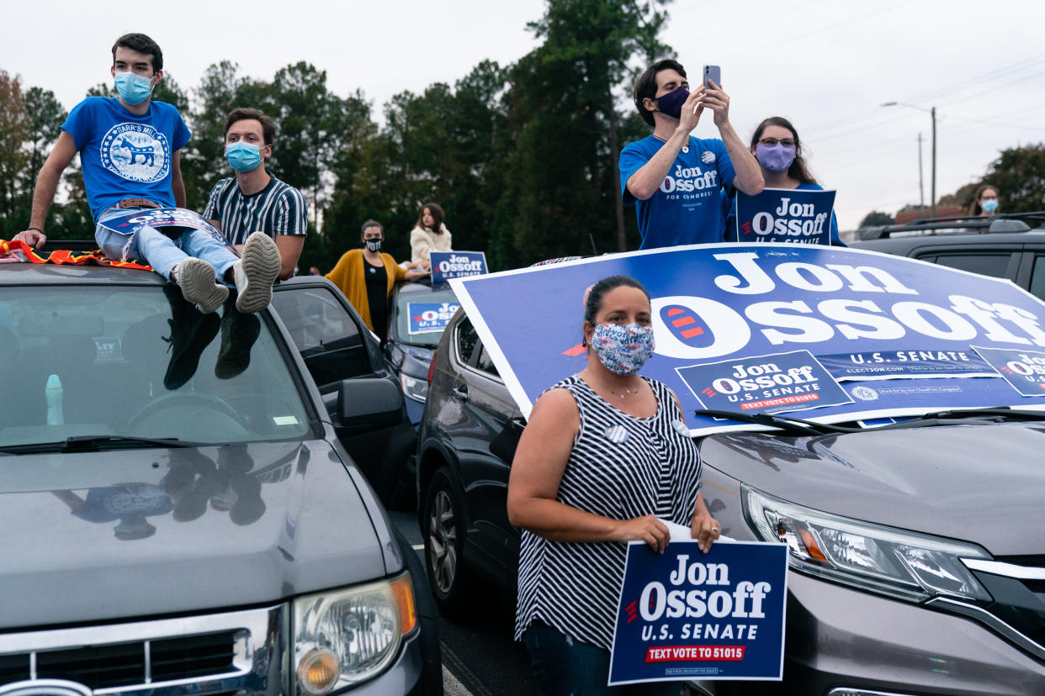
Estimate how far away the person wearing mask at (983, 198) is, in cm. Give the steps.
Endpoints: (985, 184), (985, 216)
Real span ≈ 31.9 cm
Apparent span = 216 - 184 = 32 px
Focal length ≈ 980 px
Depth = focal length * real span / apparent span = 980 * 31.9 / 32 = 976.9 cm
